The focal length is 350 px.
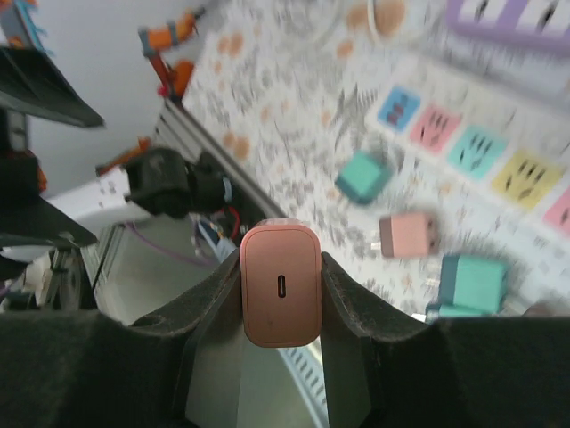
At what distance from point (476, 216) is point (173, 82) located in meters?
0.653

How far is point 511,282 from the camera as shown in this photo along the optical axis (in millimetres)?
280

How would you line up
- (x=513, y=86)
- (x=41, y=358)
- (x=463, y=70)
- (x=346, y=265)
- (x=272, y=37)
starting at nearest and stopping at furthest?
(x=41, y=358) < (x=513, y=86) < (x=463, y=70) < (x=346, y=265) < (x=272, y=37)

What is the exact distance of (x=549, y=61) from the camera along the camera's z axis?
0.274 metres

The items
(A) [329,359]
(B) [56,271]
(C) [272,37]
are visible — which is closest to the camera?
(A) [329,359]

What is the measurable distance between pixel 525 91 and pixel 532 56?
1.12 inches

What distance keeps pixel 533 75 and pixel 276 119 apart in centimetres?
30.2

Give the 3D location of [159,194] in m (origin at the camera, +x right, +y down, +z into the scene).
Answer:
(-0.162, -0.023, 0.447)

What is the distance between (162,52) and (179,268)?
0.425 metres

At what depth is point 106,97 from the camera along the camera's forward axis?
26.69 inches

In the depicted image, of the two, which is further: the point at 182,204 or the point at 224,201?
the point at 224,201

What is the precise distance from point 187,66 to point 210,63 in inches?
5.19

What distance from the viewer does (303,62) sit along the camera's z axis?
1.521 feet

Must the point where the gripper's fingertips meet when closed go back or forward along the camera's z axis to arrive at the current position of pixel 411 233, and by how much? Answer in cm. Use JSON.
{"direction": "forward", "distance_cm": 16.6}

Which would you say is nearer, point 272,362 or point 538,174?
point 538,174

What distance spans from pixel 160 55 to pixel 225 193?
359 millimetres

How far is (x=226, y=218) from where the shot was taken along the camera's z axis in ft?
1.775

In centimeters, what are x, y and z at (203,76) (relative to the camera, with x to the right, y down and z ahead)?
(-15.3, -25.1, 64.2)

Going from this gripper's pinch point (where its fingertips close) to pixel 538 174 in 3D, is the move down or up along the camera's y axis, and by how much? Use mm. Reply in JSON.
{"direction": "up", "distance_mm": 47}

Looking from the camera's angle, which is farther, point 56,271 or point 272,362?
point 56,271

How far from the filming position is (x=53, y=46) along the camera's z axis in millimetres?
586

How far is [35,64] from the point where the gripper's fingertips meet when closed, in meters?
0.216

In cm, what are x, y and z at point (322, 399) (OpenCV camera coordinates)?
(4.2, 21.5, 40.1)

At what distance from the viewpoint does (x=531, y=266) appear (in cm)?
27.2

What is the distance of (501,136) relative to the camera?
0.874ft

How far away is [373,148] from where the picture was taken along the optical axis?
37.9 centimetres

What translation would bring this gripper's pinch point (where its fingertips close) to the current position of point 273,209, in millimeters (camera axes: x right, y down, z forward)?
(-16, -24, 335)
